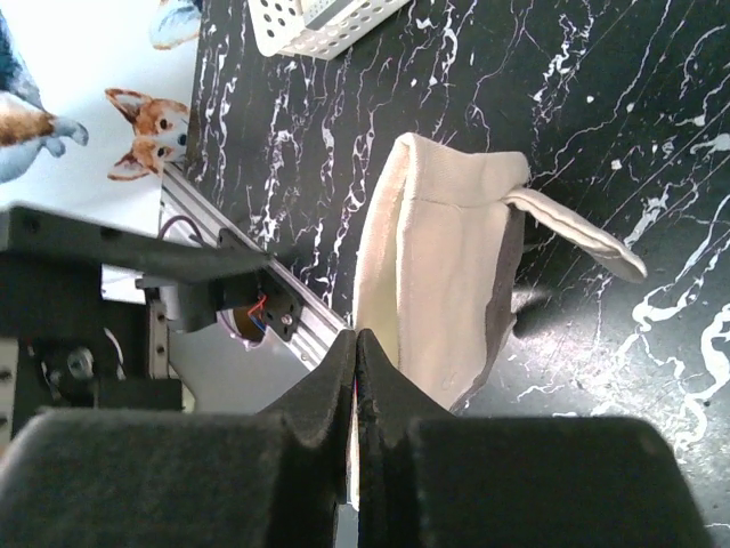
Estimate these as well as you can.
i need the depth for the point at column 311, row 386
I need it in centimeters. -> 9.2 cm.
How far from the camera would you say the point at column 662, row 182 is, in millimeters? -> 281 mm.
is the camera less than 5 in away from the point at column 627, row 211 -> No.
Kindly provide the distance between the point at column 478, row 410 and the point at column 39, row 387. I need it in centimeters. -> 32.6 cm.
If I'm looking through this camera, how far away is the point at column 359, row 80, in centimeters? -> 44.2 cm.
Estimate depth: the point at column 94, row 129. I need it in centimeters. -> 66.8 cm.
